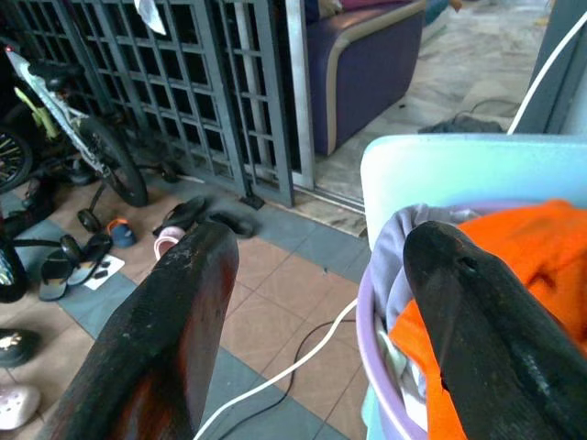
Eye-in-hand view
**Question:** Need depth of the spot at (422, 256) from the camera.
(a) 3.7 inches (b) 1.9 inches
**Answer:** a

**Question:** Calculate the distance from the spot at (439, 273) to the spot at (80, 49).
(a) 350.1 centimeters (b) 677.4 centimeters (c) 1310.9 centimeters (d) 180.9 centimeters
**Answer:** d

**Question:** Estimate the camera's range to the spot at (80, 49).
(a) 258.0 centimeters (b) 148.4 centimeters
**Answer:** b

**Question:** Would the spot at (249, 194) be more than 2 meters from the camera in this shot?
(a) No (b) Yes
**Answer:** a

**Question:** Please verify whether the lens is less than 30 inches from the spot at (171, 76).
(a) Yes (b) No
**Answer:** b

